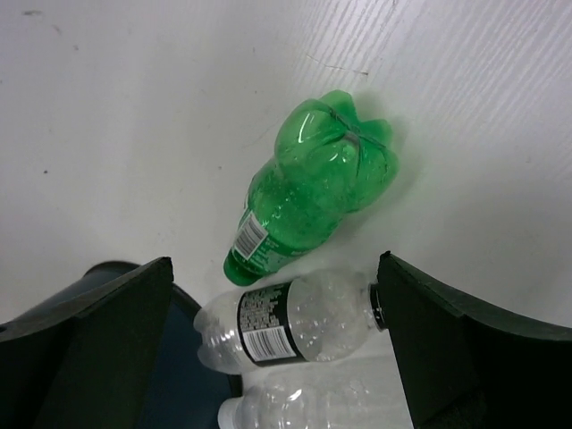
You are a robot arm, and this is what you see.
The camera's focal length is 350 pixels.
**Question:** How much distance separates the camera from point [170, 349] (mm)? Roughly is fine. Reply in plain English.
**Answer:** 299 millimeters, roughly.

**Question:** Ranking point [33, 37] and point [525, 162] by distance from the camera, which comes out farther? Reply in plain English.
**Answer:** The more distant is point [33, 37].

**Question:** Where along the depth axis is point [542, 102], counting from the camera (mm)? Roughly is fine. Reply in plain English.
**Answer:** Approximately 173 millimeters.

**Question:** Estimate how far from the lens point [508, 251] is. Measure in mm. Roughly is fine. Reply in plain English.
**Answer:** It's about 205 millimeters away.

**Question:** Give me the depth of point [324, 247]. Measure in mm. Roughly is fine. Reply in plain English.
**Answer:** That's 255 millimeters.

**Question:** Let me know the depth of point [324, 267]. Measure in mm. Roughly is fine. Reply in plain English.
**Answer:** Roughly 262 millimeters.

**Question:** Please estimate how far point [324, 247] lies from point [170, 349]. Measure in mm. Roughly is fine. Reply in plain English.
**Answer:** Roughly 163 millimeters.

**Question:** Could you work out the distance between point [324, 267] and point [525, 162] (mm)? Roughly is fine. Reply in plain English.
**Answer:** approx 142 millimeters

